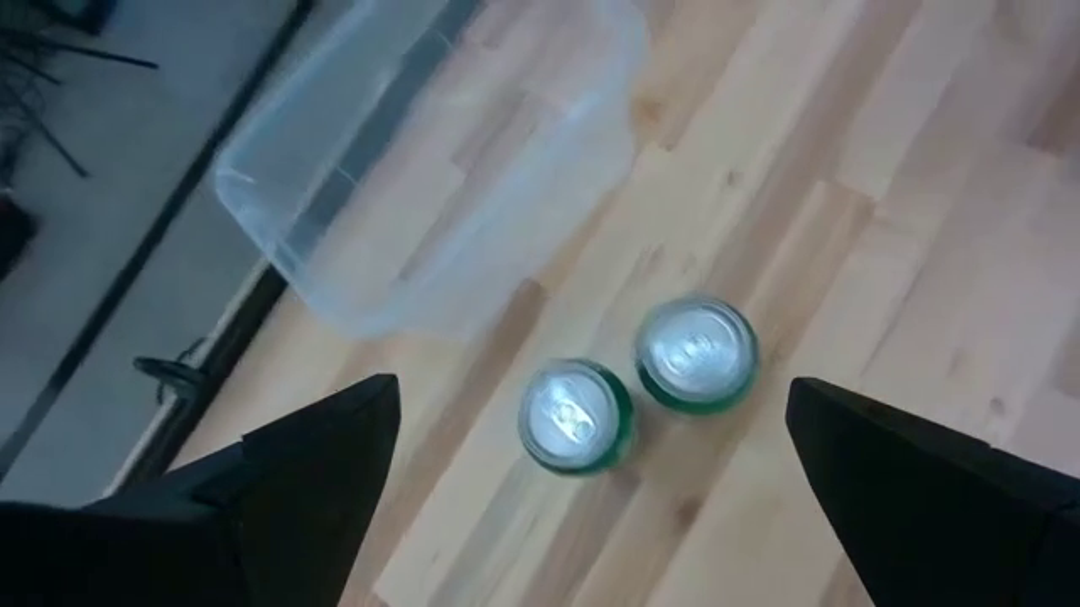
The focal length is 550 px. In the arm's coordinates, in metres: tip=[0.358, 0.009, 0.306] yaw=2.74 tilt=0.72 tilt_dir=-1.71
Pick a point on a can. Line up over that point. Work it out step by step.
Can: pixel (576, 418)
Where the gripper would land: (655, 473)
Error right in the picture ≈ -0.034 m
Error up in the picture ≈ 0.022 m
Picture right, in the arm's axes = (cos(yaw), sin(yaw)) = (cos(2.74), sin(2.74)) = (-0.920, 0.391)
Picture up, in the arm's axes = (-sin(yaw), cos(yaw)) = (-0.391, -0.920)
Move = error right * picture right + error up * picture up = -0.034 * (-0.920, 0.391) + 0.022 * (-0.391, -0.920) = (0.023, -0.034) m
Target = tip + move = (0.358, 0.009) + (0.023, -0.034) = (0.381, -0.025) m
Length of the move = sqrt(0.023^2 + (-0.034)^2) = 0.041 m
Lined up before moving (within 0.02 m)? 0.041 >= 0.02, so no
